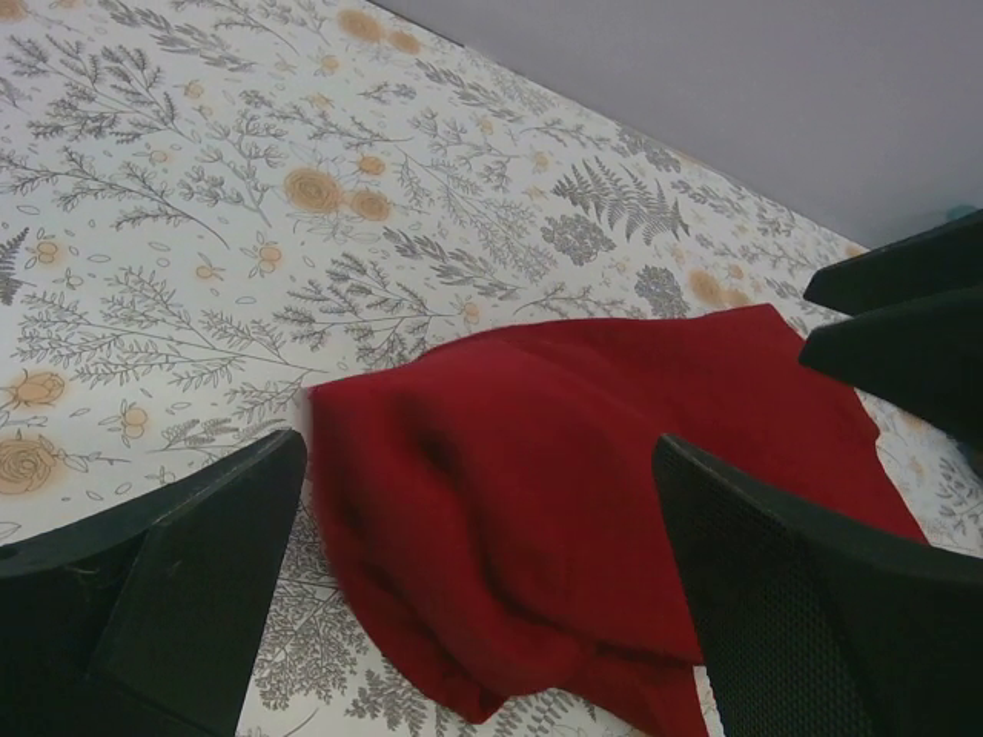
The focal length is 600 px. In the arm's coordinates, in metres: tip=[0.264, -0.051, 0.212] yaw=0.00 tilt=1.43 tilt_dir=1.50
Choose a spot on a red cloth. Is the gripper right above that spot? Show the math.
Red cloth: at (489, 518)
Spot straight below the gripper: (309, 588)
Gap right in the picture ≈ 0.066 m
Gap up in the picture ≈ 0.025 m
Picture right, in the arm's axes = (cos(yaw), sin(yaw)) = (cos(0.00), sin(0.00)) = (1.000, 0.000)
Picture up, in the arm's axes = (-sin(yaw), cos(yaw)) = (0.000, 1.000)
Move = gap right × picture right + gap up × picture up = 0.066 × (1.000, 0.000) + 0.025 × (0.000, 1.000) = (0.066, 0.025) m
Target = tip + move = (0.264, -0.051) + (0.066, 0.025) = (0.330, -0.026) m
Length of the move = √(0.066² + 0.025²) = 0.071 m
Lined up (within 0.02 m)? 0.071 ≥ 0.02, so no
